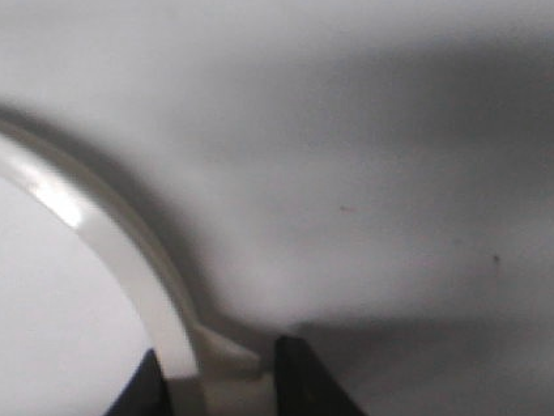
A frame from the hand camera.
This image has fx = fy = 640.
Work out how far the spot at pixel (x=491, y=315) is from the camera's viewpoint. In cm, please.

About 13.2 centimeters from the camera.

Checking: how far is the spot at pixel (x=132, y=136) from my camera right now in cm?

About 12.5 centimeters from the camera.

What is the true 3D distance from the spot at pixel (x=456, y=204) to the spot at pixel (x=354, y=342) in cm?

About 3.4 centimeters, straight-line.

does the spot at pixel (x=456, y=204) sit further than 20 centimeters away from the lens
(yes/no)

No.

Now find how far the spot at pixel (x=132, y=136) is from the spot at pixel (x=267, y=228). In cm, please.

Approximately 3.2 centimeters.

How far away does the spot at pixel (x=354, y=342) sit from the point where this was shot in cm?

I'd say 13.1 centimeters.

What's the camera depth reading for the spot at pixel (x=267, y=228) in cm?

Depth: 12.8 centimeters.

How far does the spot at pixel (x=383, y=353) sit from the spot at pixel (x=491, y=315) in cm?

approx 2.2 centimeters

